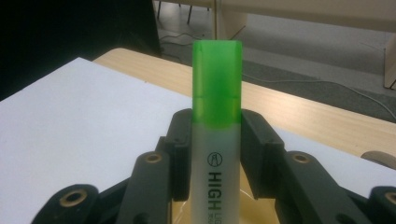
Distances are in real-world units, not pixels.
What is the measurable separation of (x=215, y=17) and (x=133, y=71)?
4.192 feet

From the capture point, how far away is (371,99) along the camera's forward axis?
1195 millimetres

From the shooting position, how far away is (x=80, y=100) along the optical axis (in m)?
0.33

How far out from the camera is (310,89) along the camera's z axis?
1.30 meters

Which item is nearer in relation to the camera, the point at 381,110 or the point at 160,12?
the point at 381,110

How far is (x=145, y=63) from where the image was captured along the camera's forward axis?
1.432ft

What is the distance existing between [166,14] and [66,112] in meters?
2.35

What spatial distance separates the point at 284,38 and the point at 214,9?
715 millimetres

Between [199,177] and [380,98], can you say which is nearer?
[199,177]

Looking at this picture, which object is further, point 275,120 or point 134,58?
point 134,58

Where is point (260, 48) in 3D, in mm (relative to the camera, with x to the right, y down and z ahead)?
(527, -543, 1695)

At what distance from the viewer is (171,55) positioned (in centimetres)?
171.8

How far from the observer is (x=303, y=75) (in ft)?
4.62

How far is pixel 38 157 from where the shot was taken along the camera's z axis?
0.26m

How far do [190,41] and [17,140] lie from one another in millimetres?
1736

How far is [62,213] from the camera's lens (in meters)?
0.05

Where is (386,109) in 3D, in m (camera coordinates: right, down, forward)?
(1.066, -0.018, 1.130)

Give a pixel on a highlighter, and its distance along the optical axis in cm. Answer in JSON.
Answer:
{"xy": [215, 140], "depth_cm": 8.2}
